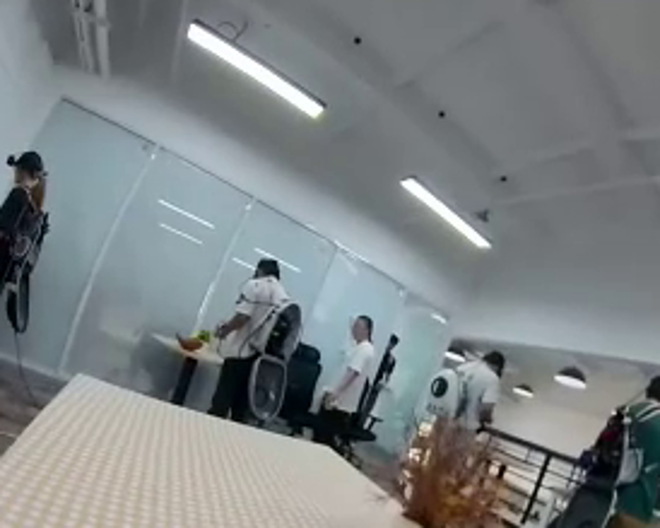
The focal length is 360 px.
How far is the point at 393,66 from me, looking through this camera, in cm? The distance from the camera to the point at 393,66 is 333.5 cm.
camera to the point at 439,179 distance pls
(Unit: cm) The depth of the point at 439,179 is 426.3 cm.
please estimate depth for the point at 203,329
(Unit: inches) The distance between the lens and the point at 203,329 is 141.9 in.
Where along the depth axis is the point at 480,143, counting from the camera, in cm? The point at 480,143 is at a depth of 367.7 cm.
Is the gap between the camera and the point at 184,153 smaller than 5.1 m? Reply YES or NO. YES
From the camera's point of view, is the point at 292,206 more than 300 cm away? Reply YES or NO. YES
